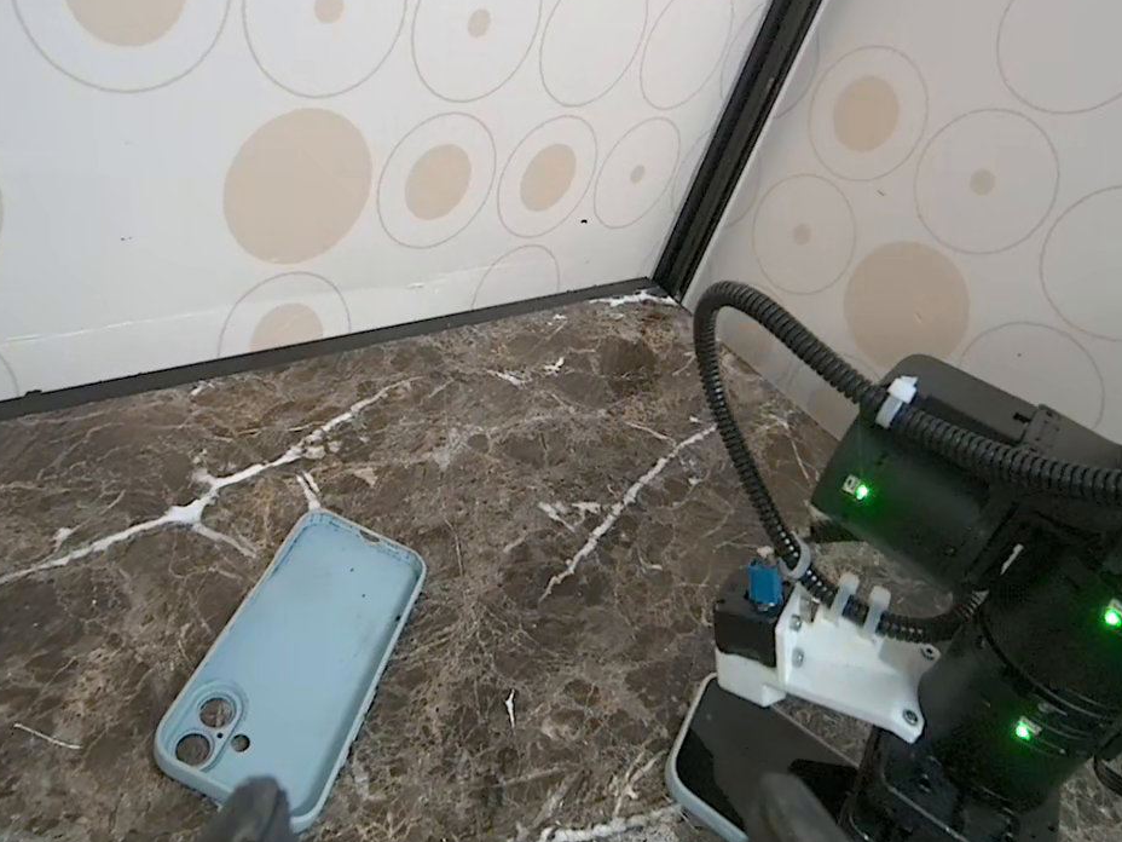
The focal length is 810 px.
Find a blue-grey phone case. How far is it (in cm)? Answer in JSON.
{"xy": [272, 702], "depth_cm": 36.5}
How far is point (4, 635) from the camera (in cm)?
35.5
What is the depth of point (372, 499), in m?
0.479
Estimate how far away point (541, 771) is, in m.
0.381
